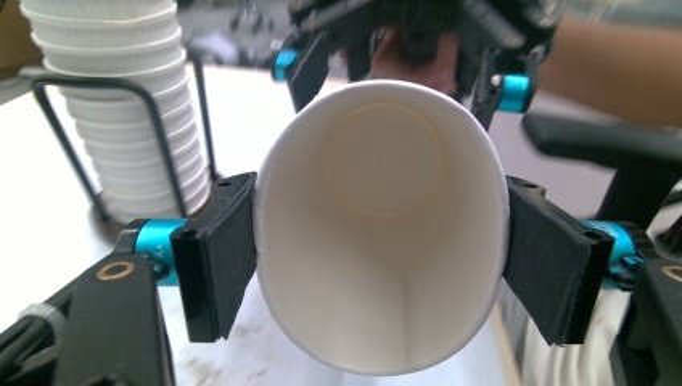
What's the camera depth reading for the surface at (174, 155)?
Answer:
around 240 mm
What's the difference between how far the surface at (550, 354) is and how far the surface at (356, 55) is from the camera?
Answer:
around 80 mm
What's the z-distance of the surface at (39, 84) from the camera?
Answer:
around 196 mm
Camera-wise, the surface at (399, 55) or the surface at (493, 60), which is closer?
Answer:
the surface at (493, 60)
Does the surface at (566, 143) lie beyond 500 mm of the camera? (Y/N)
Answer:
N
